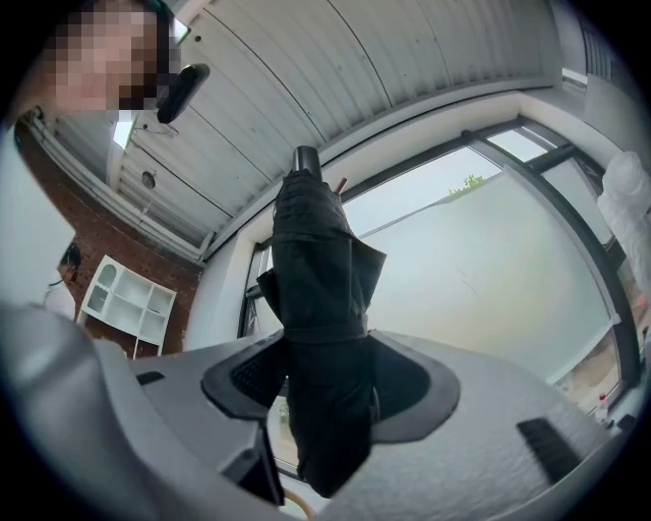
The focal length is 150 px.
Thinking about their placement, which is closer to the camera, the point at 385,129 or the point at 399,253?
the point at 399,253

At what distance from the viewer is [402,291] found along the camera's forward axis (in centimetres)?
79.5

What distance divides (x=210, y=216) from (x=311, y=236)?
96.09 inches

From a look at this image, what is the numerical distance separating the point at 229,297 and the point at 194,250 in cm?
114.2

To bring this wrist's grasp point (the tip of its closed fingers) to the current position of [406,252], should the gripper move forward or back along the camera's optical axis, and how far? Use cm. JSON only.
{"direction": "forward", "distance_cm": 77.4}

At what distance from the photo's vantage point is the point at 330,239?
0.296 ft

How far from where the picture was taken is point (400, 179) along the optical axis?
3.978ft

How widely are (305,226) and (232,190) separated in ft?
6.588

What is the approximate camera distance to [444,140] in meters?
0.988

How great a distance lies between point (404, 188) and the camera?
114.1cm

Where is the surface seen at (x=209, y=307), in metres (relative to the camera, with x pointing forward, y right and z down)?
(1.308, -1.204, 0.521)

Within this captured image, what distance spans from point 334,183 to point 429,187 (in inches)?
32.55

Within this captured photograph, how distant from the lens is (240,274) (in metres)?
1.543

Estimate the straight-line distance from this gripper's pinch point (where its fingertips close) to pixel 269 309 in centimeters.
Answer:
142.9

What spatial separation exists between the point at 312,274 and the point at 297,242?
0.021 m

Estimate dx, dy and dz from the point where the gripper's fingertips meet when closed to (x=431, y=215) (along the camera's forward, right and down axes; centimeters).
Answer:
(77.6, 70.2, -33.0)

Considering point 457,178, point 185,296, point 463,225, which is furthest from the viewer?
point 185,296

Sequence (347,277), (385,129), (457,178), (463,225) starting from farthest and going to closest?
(385,129) > (457,178) > (463,225) > (347,277)

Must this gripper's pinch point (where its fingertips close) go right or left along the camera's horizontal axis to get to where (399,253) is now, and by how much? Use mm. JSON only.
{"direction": "right", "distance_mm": 460}

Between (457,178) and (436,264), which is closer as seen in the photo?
(436,264)

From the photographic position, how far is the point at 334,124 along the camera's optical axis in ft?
3.792

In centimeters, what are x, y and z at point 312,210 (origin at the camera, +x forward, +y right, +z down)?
(9.4, -0.9, -2.9)

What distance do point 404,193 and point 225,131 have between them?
67.77 inches

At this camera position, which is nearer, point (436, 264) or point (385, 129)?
point (436, 264)

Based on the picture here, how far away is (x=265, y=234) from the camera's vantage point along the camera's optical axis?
181.0cm

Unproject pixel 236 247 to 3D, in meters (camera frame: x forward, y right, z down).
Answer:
(1.614, -1.033, -0.106)

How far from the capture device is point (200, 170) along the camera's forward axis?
1294 millimetres
